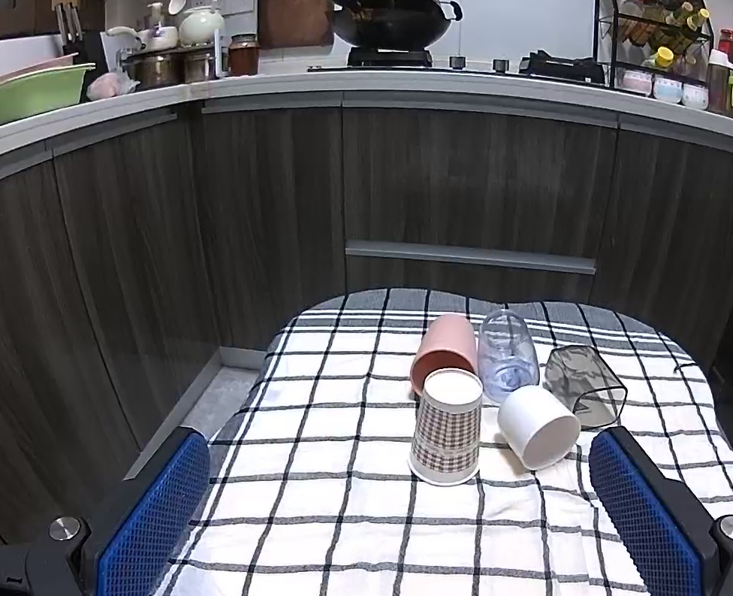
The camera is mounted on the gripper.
Q1. Camera-to-spot at pixel (x=505, y=284) range? I need it in inches.
A1. Roughly 41.2 inches from the viewpoint.

Q2. the depth at the spot at pixel (x=398, y=395)? I need it in inches.
A2. Approximately 20.6 inches.

Q3. Is the spot at pixel (x=45, y=247) more than 48 inches from where the picture was taken? Yes or no?
A3. no

Q4. I'm checking: the spot at pixel (x=637, y=55) further than 20 inches from the camera? Yes or no?
A4. yes

Q5. What is the depth separation between the spot at pixel (x=255, y=530) and the spot at pixel (x=106, y=112), the farther of the two? I need it in inches.
A5. My estimate is 13.6 inches.

Q6. Estimate the camera's range to the spot at pixel (x=268, y=113). I need it in inches.
A6. Depth: 38.0 inches.

